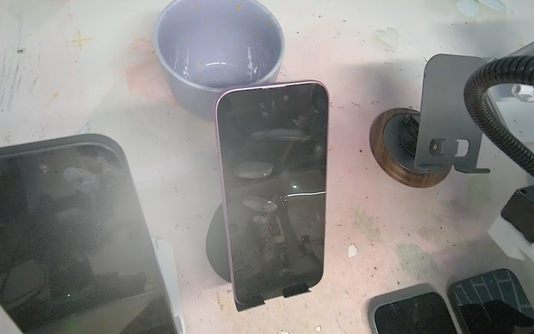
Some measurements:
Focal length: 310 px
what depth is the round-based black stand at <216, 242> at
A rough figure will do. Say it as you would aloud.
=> twenty-eight centimetres
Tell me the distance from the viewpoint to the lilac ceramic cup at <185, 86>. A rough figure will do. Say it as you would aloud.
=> twenty-six centimetres
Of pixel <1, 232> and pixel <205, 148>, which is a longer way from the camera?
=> pixel <205, 148>
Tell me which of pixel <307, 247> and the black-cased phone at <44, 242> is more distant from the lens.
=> pixel <307, 247>
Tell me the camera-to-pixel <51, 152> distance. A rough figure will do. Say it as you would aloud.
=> eleven centimetres
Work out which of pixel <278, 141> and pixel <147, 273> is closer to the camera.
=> pixel <147, 273>
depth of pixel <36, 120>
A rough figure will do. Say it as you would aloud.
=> thirty-one centimetres
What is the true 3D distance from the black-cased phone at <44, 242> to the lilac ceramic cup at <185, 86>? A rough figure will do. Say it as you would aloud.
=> sixteen centimetres
